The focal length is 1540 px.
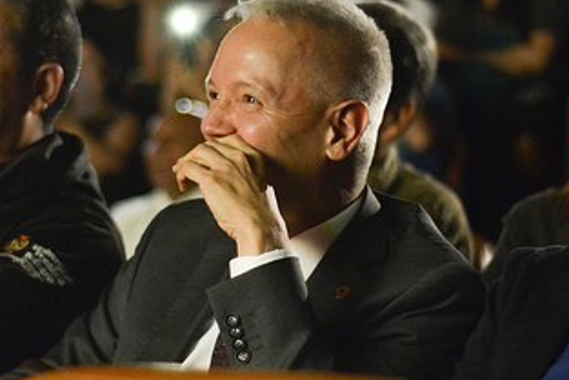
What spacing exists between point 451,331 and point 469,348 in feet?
0.19

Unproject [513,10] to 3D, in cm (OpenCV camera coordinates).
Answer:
(59, -46, 397)

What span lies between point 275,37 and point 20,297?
48 cm

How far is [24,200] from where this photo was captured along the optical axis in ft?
6.59

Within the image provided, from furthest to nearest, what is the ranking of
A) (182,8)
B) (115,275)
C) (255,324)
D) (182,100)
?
(182,8) → (182,100) → (115,275) → (255,324)

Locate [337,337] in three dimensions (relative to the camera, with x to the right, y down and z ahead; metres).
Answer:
(0.06, 0.15, 1.62)

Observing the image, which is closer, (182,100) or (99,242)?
(99,242)

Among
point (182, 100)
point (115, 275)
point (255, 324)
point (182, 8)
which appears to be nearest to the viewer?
point (255, 324)

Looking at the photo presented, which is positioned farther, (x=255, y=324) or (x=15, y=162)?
(x=15, y=162)

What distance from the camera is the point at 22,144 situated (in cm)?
213

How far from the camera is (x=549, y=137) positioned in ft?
12.1

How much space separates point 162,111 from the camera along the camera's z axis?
13.2 feet

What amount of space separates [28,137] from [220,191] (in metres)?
0.63

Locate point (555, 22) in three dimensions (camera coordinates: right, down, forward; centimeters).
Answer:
(68, -42, 388)

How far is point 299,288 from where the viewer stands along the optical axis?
1526 mm

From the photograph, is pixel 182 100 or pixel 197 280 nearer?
pixel 197 280

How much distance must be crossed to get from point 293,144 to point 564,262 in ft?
1.05

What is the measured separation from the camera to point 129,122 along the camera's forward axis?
399 cm

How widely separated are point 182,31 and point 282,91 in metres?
2.65

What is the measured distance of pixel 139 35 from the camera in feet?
15.1

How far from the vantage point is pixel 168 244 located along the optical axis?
1776mm

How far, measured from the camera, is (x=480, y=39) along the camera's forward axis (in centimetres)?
390

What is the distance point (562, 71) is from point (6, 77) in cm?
201
